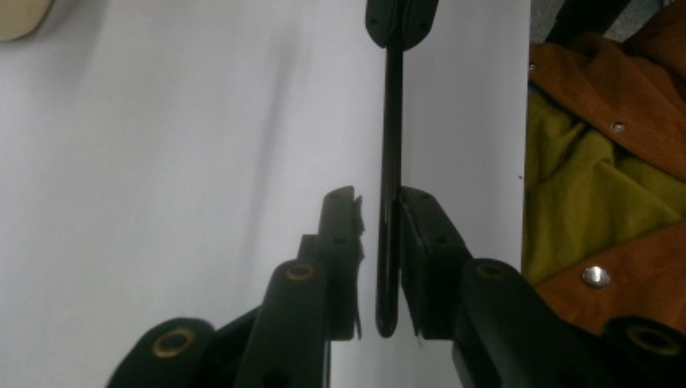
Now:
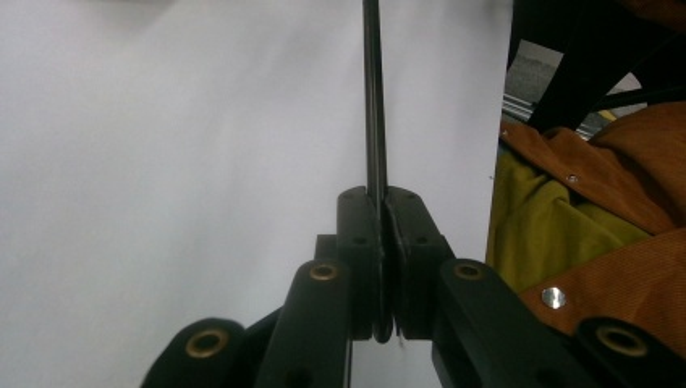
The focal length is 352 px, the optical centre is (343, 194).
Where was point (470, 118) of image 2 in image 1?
[490, 97]
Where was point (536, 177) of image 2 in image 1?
[572, 127]
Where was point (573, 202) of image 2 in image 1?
[618, 159]
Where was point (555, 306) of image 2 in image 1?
[598, 286]
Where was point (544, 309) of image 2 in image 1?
[585, 290]
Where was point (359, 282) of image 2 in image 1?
on the gripper
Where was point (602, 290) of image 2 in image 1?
[652, 271]
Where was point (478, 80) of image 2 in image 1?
[496, 32]
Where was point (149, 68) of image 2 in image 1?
[103, 136]
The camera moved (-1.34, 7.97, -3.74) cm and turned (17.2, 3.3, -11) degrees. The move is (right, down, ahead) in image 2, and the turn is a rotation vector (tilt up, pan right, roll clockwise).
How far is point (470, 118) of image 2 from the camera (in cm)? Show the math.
Same point in image 1: (490, 97)
Lens distortion: small
With the camera's turn undone = (490, 97) rotated by (-17.2, -3.3, 11) degrees = (469, 232)
Shift in y = 232 - 118 = 114 px
Pixels from centre = 232 - 194 = 38 px
Depth = (focal length * move down - pixels from centre * move ahead) / shift = (352 * 7.97 - 38 * (-3.74)) / 114 = (2805.44 - (-142.12)) / 114 = 2947.56 / 114 = 25.9 cm
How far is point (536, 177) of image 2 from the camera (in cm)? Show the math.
Same point in image 1: (572, 127)
Lens distortion: small
With the camera's turn undone = (572, 127) rotated by (-17.2, -3.3, 11) degrees = (544, 275)
Shift in y = 275 - 177 = 98 px
Pixels from centre = 275 - 194 = 81 px
Depth = (focal length * move down - pixels from centre * move ahead) / shift = (352 * 7.97 - 81 * (-3.74)) / 98 = (2805.44 - (-302.94)) / 98 = 3108.38 / 98 = 31.7 cm
